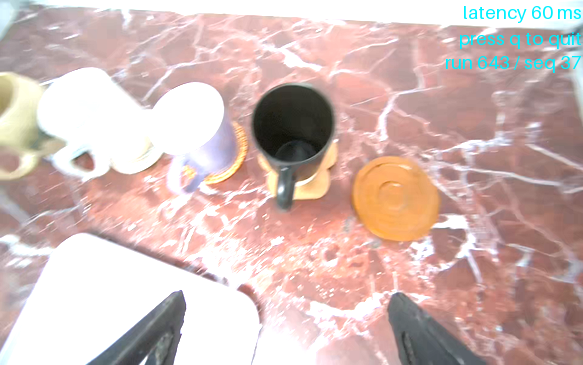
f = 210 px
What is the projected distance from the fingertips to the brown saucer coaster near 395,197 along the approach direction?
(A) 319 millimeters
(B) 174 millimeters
(B) 174 millimeters
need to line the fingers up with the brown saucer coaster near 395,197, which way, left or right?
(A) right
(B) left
(A) right
